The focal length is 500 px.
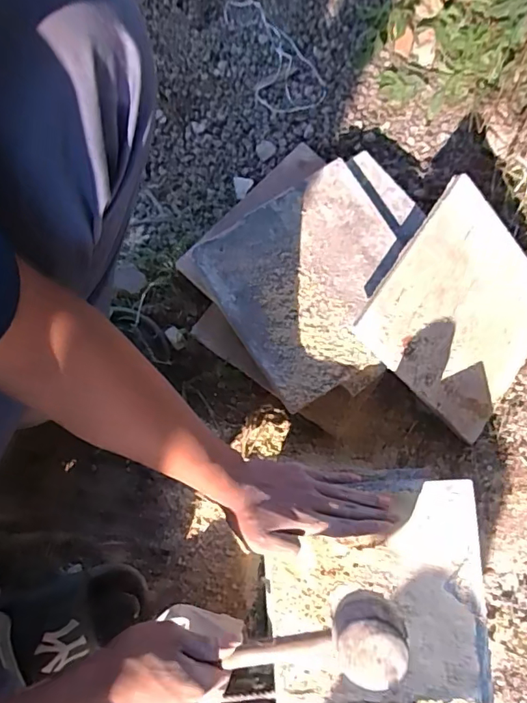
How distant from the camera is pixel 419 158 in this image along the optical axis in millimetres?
809

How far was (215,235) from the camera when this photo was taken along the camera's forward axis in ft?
2.229

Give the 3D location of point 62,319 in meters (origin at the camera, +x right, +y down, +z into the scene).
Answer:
(-0.129, -0.019, 0.323)

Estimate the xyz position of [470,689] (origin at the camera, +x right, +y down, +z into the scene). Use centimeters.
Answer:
(21.7, 35.3, 50.0)

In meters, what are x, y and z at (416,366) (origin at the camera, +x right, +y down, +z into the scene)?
(0.191, 0.021, 0.648)

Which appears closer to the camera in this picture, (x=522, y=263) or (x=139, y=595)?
(x=139, y=595)

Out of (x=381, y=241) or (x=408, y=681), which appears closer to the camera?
(x=408, y=681)

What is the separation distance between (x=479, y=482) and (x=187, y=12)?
0.807 m

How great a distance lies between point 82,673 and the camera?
366 mm

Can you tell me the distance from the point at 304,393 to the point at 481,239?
0.981 feet

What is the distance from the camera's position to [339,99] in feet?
2.619

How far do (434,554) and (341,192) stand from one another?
0.467 metres

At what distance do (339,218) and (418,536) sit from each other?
41.2 centimetres

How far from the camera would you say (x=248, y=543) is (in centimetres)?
48.3

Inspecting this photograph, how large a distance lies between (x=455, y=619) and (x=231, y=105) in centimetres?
74.5

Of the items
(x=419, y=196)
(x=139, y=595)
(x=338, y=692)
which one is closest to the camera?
(x=338, y=692)

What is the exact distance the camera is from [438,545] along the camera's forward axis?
0.541m

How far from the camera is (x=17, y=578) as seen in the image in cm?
61.4

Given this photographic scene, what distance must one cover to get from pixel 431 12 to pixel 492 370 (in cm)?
53.4

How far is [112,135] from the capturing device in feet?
1.094

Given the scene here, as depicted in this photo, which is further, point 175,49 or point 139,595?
point 175,49

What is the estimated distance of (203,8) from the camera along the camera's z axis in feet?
2.680

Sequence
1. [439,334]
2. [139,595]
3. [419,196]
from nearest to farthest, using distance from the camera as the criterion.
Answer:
[139,595] → [439,334] → [419,196]
